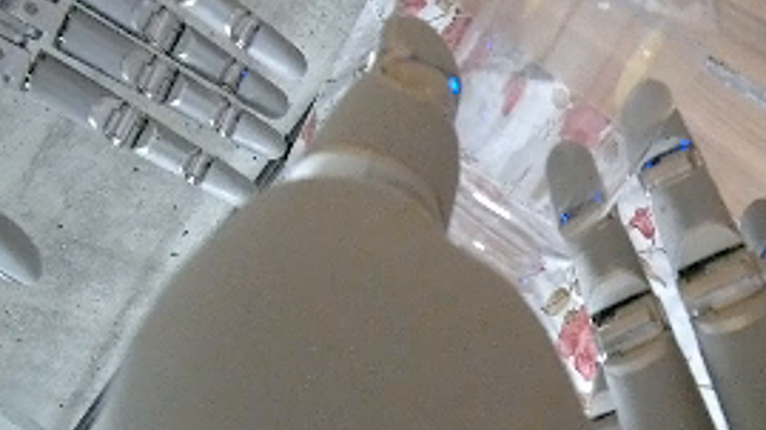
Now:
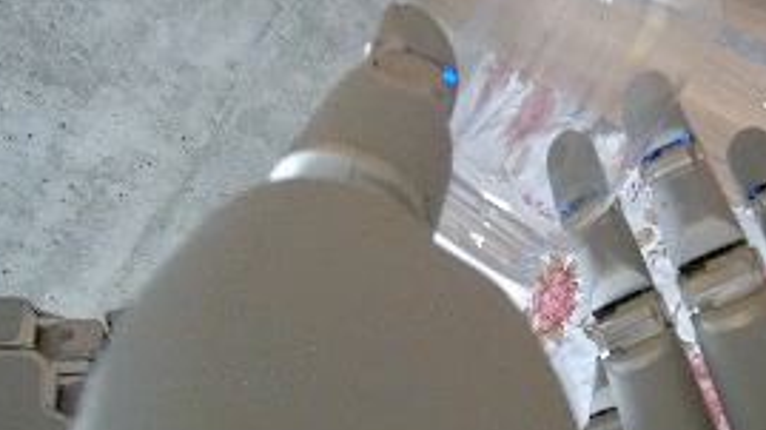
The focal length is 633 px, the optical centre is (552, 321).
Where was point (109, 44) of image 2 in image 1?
out of view
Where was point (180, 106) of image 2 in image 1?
hidden
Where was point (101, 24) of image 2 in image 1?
out of view
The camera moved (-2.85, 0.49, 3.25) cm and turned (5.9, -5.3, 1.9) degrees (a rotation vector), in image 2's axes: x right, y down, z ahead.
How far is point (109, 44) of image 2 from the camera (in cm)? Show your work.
Match in image 1: out of view, so can't triangulate
Estimated depth ≈ 61.7 cm
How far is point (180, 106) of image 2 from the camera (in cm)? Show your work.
Match in image 1: hidden, so can't triangulate
Estimated depth ≈ 68.3 cm
